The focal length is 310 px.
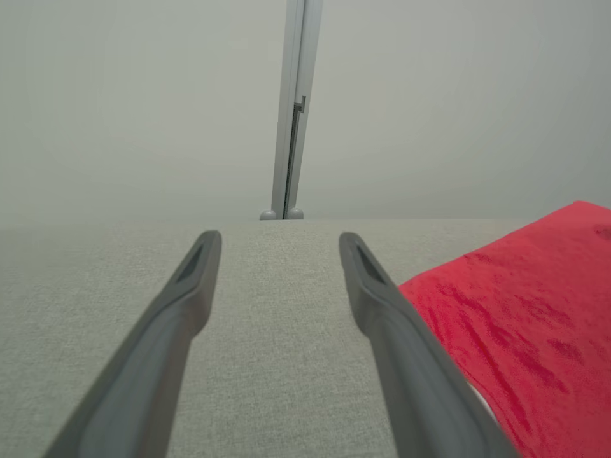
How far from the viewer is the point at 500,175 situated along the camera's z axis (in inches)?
34.08

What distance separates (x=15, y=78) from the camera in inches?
20.50

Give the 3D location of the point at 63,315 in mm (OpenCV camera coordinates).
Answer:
(-203, 73, 248)

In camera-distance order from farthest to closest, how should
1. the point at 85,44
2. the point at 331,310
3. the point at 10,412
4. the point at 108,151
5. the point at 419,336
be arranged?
the point at 108,151
the point at 85,44
the point at 331,310
the point at 10,412
the point at 419,336

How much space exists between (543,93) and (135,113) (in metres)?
0.944

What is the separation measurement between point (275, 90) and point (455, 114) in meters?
0.435

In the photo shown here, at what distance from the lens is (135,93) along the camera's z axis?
22.72 inches

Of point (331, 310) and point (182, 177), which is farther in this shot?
point (182, 177)

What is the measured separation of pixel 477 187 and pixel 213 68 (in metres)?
0.732

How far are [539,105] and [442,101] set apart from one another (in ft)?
0.887

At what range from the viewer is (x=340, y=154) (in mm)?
746

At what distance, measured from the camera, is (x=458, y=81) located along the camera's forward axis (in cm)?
71.3

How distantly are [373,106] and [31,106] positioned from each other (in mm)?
698

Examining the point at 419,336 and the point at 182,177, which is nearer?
the point at 419,336

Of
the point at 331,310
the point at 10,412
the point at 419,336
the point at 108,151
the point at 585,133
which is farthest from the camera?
the point at 585,133

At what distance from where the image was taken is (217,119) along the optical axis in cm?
63.5

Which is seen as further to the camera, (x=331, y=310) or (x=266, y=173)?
(x=266, y=173)

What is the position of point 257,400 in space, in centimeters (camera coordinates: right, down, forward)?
(-3.2, 11.4, 20.7)

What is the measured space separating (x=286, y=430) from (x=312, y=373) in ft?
0.144

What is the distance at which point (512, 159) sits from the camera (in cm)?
84.9

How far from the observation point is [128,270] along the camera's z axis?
31.1 cm

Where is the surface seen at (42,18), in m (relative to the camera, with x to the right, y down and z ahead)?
(-0.460, -0.369, 0.487)

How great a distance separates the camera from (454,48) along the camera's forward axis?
67.3 cm
